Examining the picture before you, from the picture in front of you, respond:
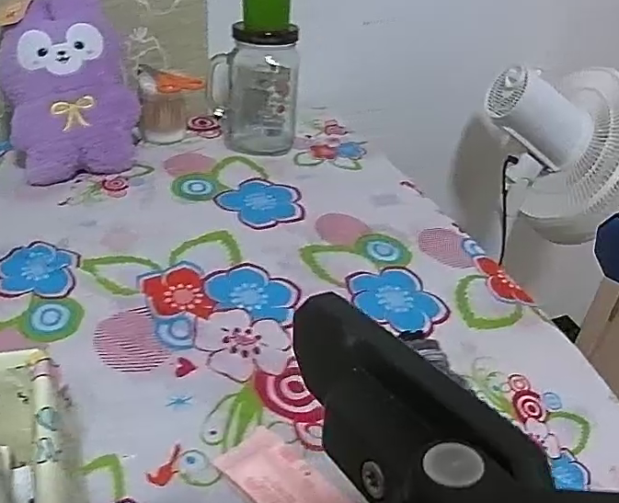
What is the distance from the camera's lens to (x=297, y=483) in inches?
11.36

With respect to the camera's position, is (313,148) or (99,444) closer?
(99,444)

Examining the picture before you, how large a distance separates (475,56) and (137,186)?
0.61 meters

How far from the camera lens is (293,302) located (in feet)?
1.39

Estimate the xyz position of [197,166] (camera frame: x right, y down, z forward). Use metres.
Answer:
(-0.118, -0.091, 0.593)

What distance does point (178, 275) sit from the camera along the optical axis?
0.43 m

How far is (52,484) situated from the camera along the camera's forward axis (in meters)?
0.17

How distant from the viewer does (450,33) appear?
826mm

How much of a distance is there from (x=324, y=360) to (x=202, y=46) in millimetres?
661

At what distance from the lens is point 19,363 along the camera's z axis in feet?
0.71

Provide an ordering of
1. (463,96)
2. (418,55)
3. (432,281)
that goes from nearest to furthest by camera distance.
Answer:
(432,281) → (418,55) → (463,96)

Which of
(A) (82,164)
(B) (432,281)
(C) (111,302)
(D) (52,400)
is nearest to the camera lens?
(D) (52,400)

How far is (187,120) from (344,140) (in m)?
0.19

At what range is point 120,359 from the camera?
0.35 m

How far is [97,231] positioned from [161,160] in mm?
148

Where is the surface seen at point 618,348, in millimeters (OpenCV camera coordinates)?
(840, 238, 1333)

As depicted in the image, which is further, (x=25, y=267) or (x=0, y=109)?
(x=0, y=109)

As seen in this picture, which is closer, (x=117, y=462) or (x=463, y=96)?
(x=117, y=462)

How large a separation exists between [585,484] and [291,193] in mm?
380

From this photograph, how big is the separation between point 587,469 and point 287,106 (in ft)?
1.52

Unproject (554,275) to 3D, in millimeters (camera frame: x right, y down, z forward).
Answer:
(622, 54, 1329)

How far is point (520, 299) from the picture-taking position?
465mm

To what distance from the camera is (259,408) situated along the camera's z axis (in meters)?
0.34
